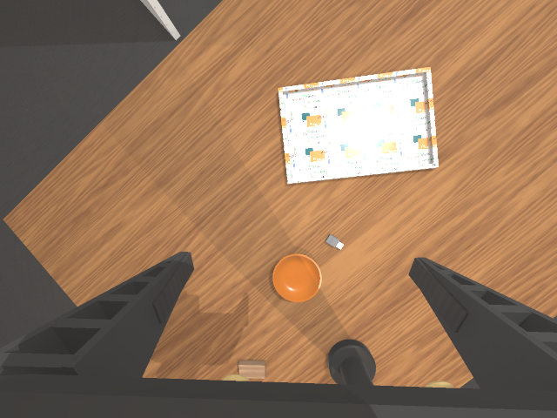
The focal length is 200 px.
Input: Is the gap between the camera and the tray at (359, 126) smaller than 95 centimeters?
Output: Yes.
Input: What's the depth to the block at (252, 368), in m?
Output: I'd estimate 0.402 meters.
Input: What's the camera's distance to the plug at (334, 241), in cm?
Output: Its depth is about 39.1 centimeters.
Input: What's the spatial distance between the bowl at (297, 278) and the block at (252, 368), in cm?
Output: About 20.4 centimeters apart.
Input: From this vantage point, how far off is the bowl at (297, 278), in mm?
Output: About 402 millimeters from the camera.
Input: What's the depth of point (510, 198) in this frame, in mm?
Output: I'd estimate 377 millimeters.
